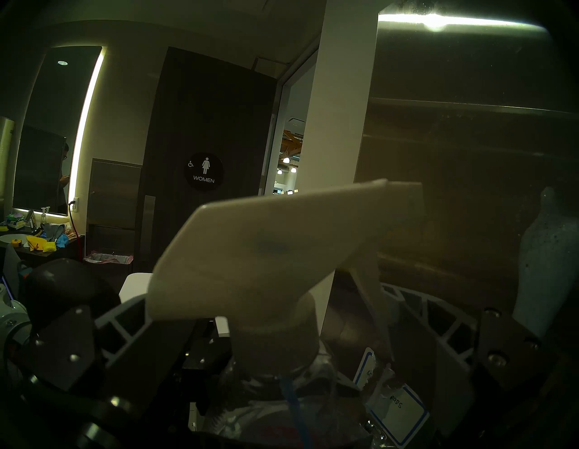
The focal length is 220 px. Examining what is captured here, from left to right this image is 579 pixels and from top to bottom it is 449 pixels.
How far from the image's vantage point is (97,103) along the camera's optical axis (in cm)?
145.1

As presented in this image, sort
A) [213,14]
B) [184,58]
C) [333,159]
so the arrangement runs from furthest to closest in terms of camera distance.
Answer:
[184,58]
[213,14]
[333,159]

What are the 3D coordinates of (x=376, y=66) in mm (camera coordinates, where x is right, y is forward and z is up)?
(109, 237, 186)

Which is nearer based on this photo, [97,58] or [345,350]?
[345,350]

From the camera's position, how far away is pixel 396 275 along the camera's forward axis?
189 mm

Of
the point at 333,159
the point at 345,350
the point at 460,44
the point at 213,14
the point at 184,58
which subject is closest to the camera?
the point at 460,44

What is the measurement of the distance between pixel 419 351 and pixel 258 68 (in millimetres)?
2053

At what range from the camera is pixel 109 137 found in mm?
1518

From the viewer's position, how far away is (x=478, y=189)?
0.435 ft

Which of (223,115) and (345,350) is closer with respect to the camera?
(345,350)

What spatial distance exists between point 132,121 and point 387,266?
6.634 feet

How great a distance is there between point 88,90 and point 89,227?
1.13m

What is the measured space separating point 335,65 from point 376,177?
1.175ft

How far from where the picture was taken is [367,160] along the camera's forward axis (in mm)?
241

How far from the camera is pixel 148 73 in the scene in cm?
147.9

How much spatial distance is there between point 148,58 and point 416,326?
2.21 meters

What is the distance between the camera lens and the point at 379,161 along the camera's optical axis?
0.23 m

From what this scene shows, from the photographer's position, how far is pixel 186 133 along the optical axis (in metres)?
1.57

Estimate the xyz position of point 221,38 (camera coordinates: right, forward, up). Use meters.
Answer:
(-0.484, 1.469, 1.403)

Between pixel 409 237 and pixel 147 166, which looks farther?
pixel 147 166

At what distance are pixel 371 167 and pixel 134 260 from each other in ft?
6.26

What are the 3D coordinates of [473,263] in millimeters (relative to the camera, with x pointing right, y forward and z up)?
(127, 131, -27)

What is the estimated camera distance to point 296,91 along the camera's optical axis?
6.336 ft
